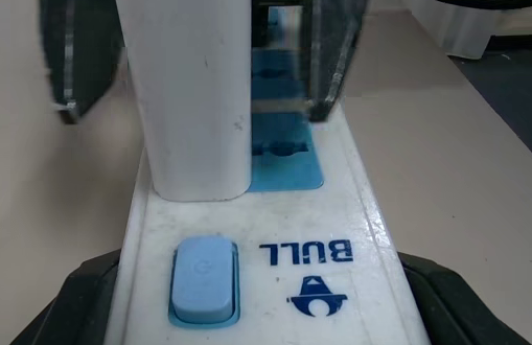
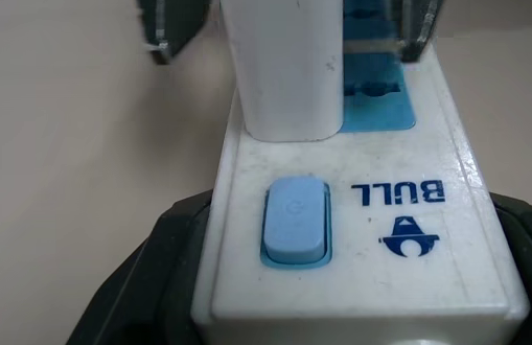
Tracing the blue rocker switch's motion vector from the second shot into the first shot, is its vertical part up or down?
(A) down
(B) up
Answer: (A) down
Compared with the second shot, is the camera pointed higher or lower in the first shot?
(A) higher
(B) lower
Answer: (A) higher
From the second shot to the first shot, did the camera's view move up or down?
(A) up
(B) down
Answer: (A) up
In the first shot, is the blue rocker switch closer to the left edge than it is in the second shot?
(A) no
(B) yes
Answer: (B) yes
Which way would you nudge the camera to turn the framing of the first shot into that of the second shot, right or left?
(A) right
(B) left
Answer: (B) left
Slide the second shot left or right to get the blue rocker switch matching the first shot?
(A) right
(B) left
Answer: (B) left
